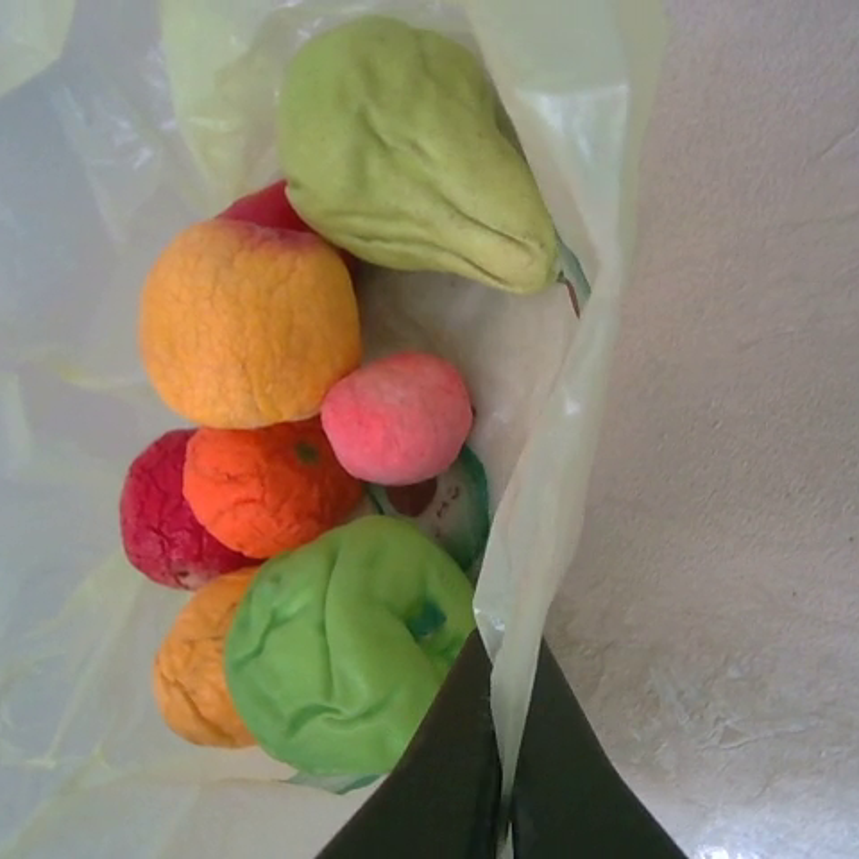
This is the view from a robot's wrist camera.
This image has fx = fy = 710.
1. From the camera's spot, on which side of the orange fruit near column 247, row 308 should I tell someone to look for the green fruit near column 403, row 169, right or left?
right
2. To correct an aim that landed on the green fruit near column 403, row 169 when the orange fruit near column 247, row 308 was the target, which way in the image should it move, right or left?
left
